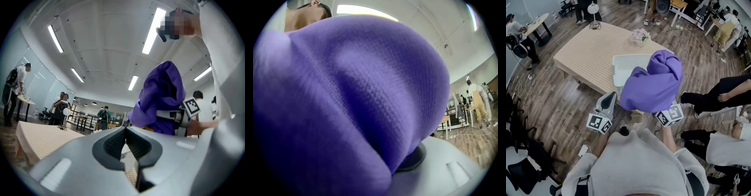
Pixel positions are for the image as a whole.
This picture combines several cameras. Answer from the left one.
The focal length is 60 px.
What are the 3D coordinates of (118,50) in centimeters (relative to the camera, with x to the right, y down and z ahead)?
(-20.1, -200.1, 203.4)

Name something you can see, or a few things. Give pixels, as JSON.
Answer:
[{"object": "garment", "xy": [161, 100]}]

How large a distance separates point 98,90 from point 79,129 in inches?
115.76

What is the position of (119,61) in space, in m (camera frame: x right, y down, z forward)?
(-0.218, -1.785, 2.601)

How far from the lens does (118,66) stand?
2875mm

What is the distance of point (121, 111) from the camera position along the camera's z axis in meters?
5.066

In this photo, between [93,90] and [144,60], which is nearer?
[144,60]

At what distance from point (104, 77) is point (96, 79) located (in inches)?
29.97

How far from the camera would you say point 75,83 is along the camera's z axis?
3.550m

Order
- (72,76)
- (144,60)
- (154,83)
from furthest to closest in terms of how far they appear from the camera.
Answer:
(72,76), (144,60), (154,83)

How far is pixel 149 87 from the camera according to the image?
16.3 centimetres

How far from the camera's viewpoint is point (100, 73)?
3503 mm

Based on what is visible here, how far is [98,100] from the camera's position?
3.892 m

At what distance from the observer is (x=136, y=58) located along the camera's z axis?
223.6cm

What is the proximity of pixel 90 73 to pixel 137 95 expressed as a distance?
382.8 cm

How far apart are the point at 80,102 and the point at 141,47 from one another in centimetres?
653.7

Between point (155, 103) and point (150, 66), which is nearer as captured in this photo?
point (155, 103)

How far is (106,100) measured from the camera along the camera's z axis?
3.959 metres
